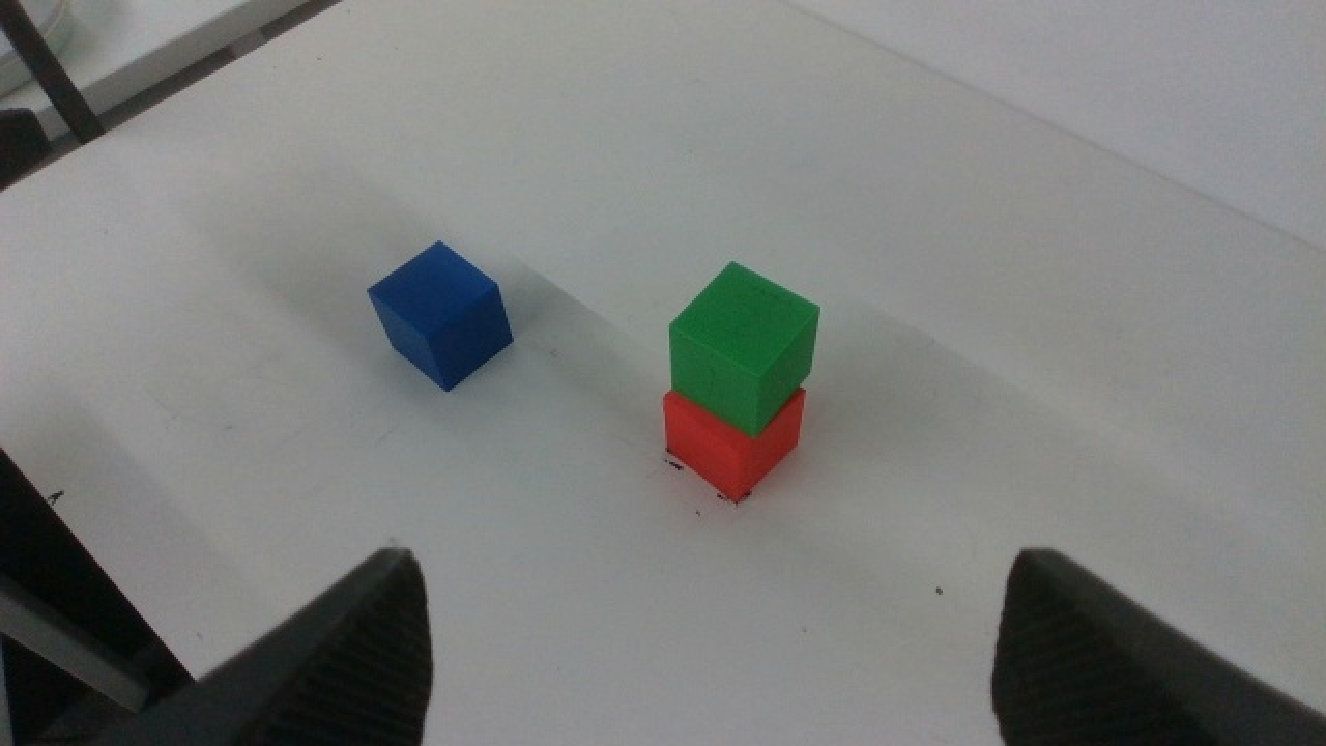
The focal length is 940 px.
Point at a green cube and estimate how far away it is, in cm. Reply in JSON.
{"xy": [742, 330], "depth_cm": 40.8}
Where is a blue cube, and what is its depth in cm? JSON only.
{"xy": [440, 307], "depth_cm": 50.0}
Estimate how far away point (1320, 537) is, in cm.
46.2
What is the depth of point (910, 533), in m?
0.466
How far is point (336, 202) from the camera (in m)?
0.613
